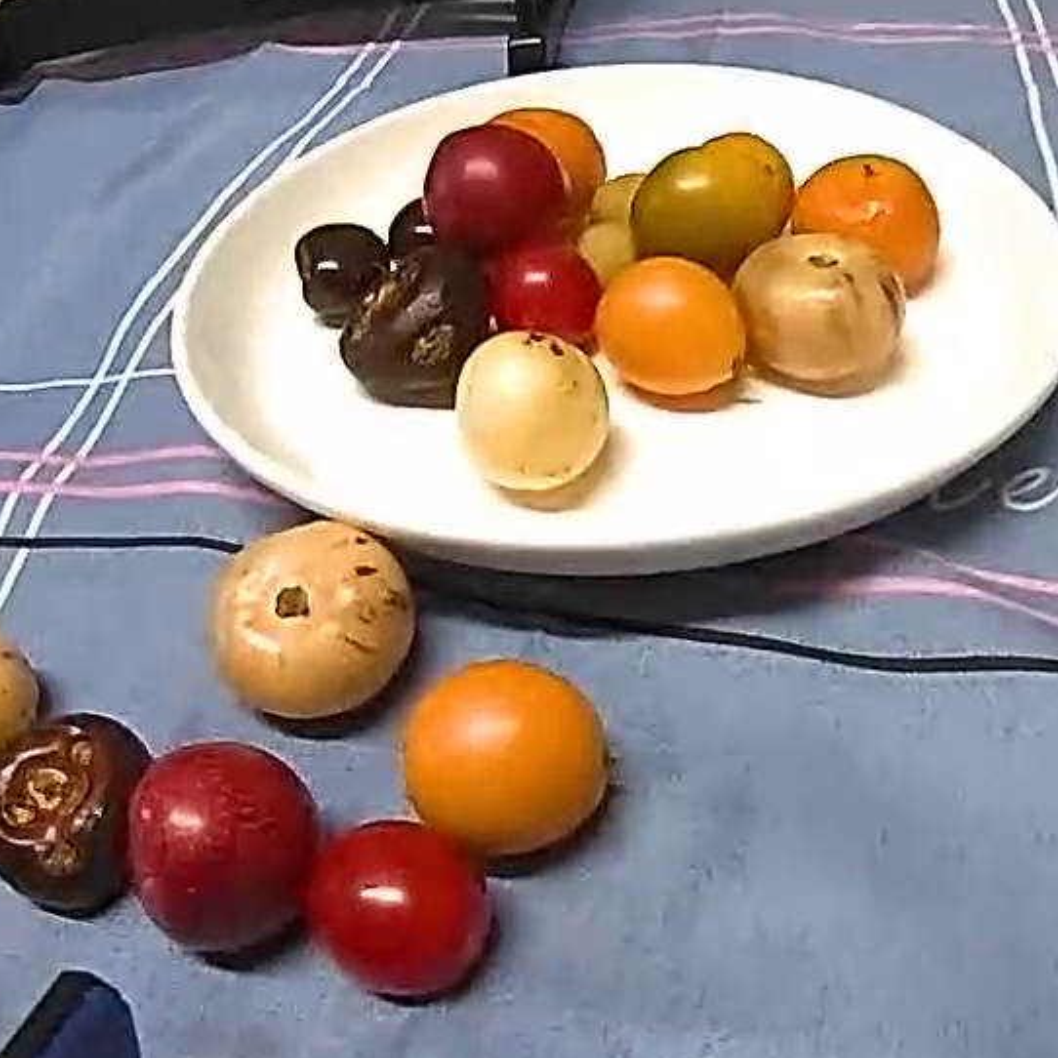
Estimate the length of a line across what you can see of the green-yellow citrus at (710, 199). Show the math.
Physical size ≈ 4.2 cm
Endpoints: (640, 180), (785, 220)
Size in pixels = √((785 − 640)² + (220 − 180)²) = 150 px
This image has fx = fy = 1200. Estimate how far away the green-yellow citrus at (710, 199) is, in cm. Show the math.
Depth = focal length × physical size / size in pixels = 1200 × 4.2 / 150 = 33.6 cm
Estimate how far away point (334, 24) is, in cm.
55.5
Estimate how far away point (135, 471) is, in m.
0.318
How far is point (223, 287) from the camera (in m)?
0.334
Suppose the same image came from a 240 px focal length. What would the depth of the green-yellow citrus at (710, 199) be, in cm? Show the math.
Depth = focal length × physical size / size in pixels = 240 × 4.2 / 150 = 6.7 cm
